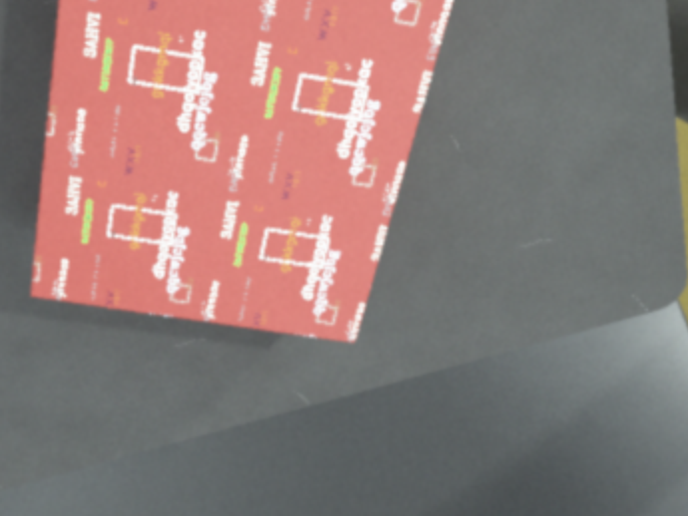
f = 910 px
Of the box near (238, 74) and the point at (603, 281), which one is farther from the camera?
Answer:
point at (603, 281)
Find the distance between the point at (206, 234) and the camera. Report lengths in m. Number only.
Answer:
0.408
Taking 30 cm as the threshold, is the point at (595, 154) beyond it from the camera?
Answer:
yes
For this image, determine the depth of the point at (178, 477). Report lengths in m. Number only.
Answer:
0.546
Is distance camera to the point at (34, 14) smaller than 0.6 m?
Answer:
yes
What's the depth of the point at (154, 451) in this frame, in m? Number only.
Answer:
0.535
